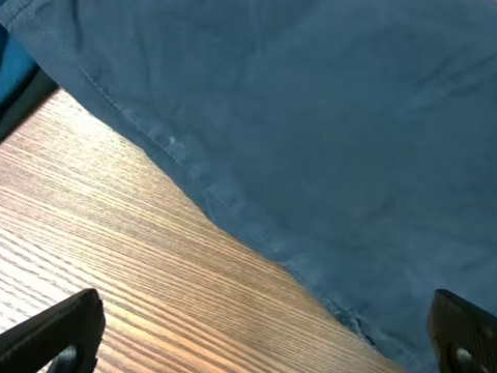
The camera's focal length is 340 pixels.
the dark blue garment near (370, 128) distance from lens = 24.8 cm
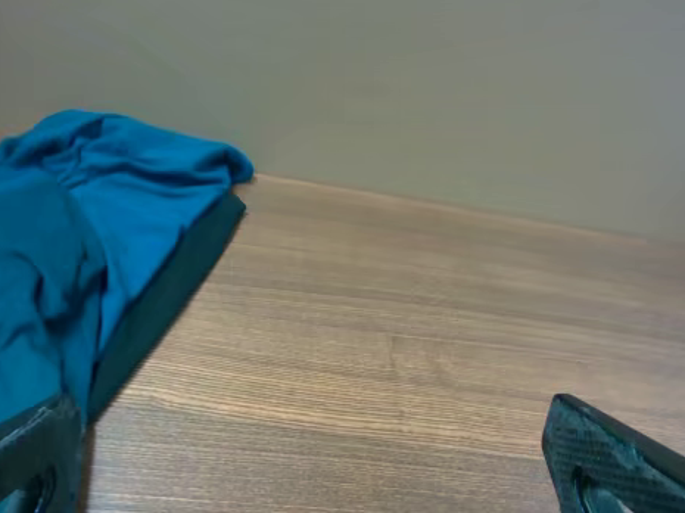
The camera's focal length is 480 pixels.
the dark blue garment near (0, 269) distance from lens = 30.4 cm
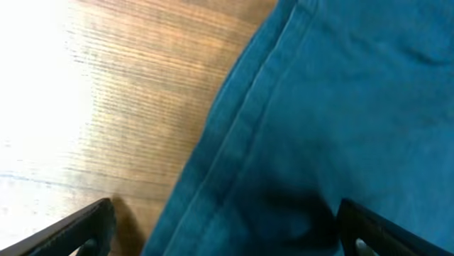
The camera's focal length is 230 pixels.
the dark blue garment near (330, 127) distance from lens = 11.9 cm
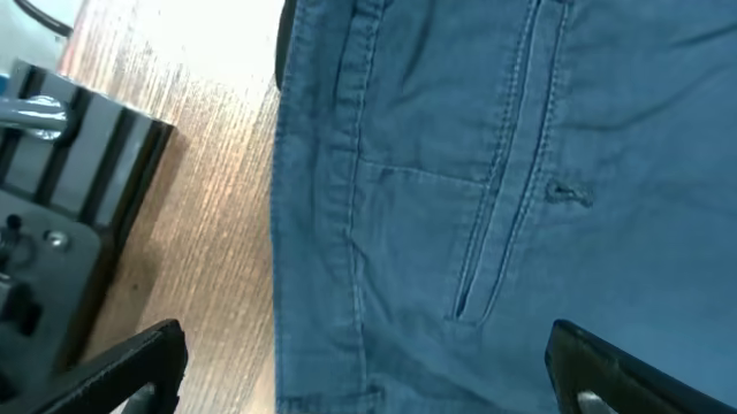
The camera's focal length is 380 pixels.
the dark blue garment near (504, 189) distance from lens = 15.0 cm
